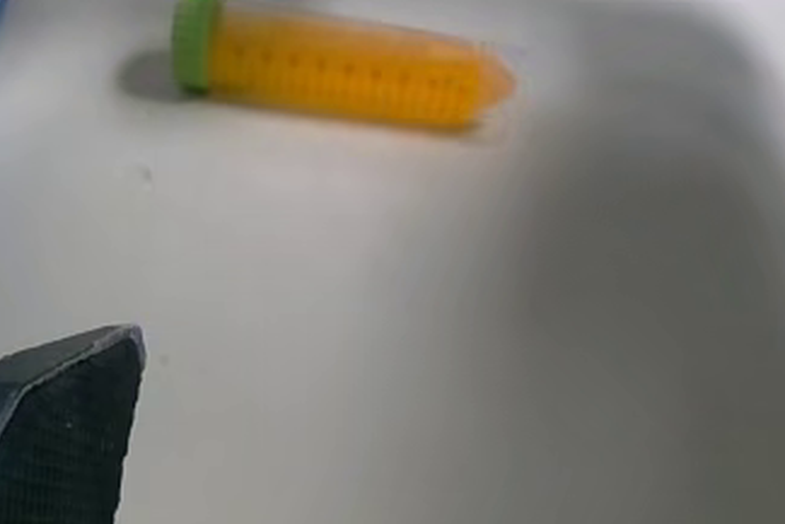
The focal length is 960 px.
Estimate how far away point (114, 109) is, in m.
0.315
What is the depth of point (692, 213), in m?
0.312
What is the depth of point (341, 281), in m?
0.264
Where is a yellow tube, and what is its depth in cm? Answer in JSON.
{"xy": [320, 66], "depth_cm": 32.1}
